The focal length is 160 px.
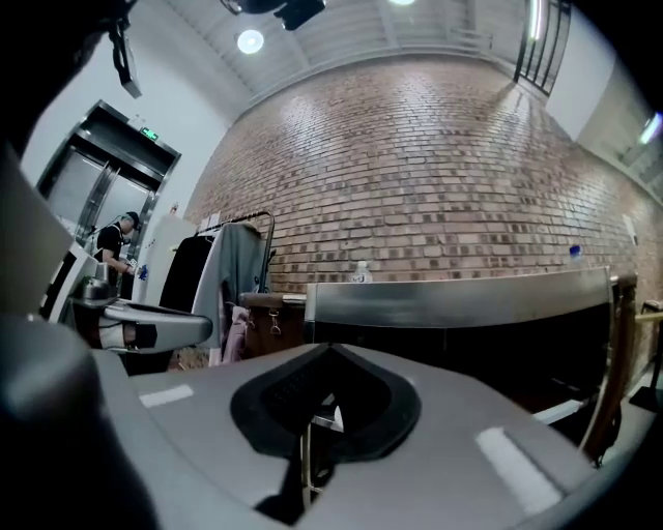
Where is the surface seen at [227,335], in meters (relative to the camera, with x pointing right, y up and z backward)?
(-0.437, -0.295, -0.547)

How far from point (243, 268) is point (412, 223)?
0.867m

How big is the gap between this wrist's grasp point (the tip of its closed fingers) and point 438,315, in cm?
20.7

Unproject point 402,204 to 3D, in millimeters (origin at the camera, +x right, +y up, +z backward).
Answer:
(379, 330, -777)

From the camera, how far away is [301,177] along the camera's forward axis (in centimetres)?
110.6

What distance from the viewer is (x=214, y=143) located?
2416 mm

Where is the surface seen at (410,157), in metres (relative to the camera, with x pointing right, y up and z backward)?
(0.500, 0.688, -0.826)

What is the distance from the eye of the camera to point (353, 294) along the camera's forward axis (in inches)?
11.03

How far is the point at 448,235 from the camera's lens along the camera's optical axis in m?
0.657

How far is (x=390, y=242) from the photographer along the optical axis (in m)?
0.754

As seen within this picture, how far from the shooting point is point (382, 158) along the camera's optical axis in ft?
2.934

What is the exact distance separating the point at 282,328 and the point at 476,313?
15.73 inches

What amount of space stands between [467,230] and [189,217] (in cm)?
328.3

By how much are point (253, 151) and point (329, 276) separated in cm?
195.4

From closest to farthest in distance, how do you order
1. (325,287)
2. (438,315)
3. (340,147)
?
1. (438,315)
2. (325,287)
3. (340,147)

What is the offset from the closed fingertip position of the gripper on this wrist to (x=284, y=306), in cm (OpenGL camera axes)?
(-10.8, -4.7, -25.1)

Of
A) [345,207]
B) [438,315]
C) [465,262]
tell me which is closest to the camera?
[438,315]

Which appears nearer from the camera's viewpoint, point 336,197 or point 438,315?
point 438,315

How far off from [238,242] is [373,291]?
660mm

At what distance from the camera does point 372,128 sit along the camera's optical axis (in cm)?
100.6

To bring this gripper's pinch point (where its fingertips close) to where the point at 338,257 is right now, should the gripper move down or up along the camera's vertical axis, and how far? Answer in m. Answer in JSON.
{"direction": "up", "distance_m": 0.095}

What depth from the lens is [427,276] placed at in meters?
0.652

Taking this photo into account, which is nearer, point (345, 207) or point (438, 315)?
point (438, 315)

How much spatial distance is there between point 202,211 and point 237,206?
0.951 m

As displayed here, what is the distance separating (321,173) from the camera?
1043 millimetres

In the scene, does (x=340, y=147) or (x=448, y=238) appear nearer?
(x=448, y=238)

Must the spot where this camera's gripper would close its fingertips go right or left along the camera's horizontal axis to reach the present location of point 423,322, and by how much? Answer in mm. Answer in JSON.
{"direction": "right", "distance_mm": 152}
